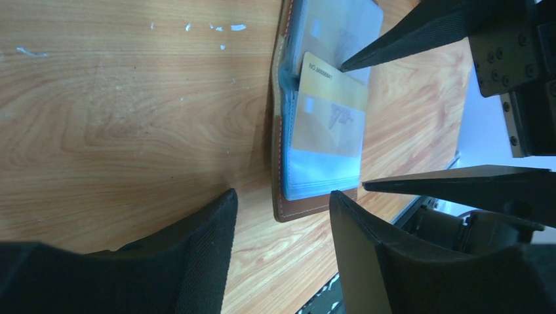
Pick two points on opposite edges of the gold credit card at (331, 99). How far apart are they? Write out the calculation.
Real size ~ 5.3 cm
Edges: (325, 153), (336, 69)
Size in pixels = sqrt((336 - 325)**2 + (153 - 69)**2) = 85 px
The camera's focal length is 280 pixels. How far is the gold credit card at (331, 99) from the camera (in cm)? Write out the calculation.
Depth = focal length * real size / size in pixels = 280 * 5.3 / 85 = 17.5 cm
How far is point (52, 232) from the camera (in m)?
0.095
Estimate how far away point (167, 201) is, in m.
0.125
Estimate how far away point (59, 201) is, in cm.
9.4
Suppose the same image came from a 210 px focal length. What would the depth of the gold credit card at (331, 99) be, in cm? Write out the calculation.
Depth = focal length * real size / size in pixels = 210 * 5.3 / 85 = 13.1 cm
